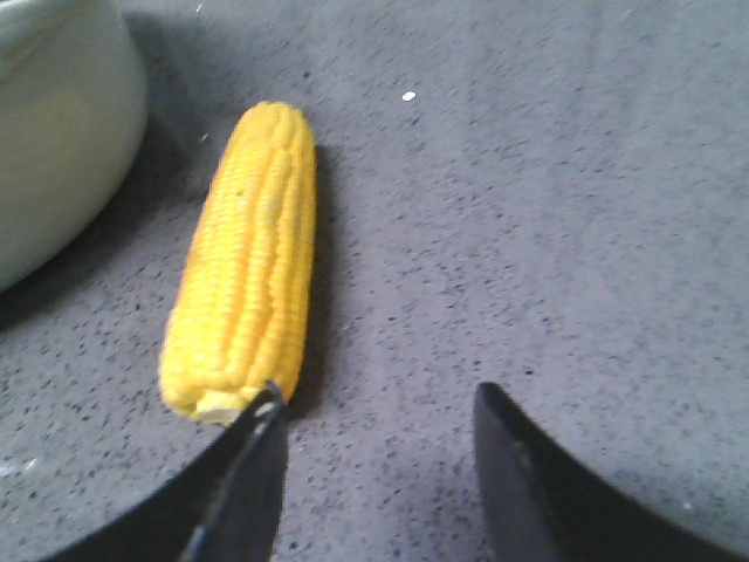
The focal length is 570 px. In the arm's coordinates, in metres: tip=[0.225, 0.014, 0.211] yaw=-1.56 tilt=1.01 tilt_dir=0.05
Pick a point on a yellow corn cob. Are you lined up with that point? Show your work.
Yellow corn cob: pixel (238, 319)
Spot straight below the gripper: (405, 538)
Offset right in the image ≈ -0.051 m
Offset up in the image ≈ 0.061 m
Image right, in the arm's axes = (cos(yaw), sin(yaw)) = (cos(-1.56), sin(-1.56)) = (0.011, -1.000)
Image up, in the arm's axes = (-sin(yaw), cos(yaw)) = (1.000, 0.011)
Move = offset right × image right + offset up × image up = -0.051 × (0.011, -1.000) + 0.061 × (1.000, 0.011) = (0.060, 0.052) m
New position = tip + move = (0.225, 0.014) + (0.060, 0.052) = (0.285, 0.066) m
Distance to move = √(0.060² + 0.052²) = 0.079 m
Lined up (within 0.02 m)? 0.079 ≥ 0.02, so no
